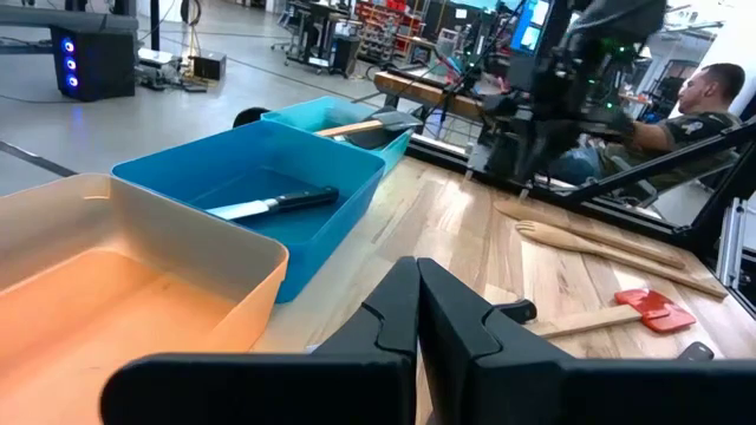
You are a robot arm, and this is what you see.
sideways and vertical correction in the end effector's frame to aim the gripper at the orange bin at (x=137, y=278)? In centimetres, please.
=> Move the gripper 20.8 centimetres left and 9.6 centimetres down.
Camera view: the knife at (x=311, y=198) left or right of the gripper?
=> Left, no doubt.
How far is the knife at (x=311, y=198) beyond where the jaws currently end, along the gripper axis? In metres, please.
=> Close to 0.360 metres.
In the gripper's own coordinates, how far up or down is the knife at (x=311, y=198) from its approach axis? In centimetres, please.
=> For the arm to point straight at the knife at (x=311, y=198), its up/down shift in the tool frame is 8.7 centimetres down.
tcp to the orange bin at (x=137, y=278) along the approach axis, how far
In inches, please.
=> 6.9 inches in the pointing direction.
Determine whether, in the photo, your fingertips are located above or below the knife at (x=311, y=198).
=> The fingertips appear below the knife at (x=311, y=198) in the photo.
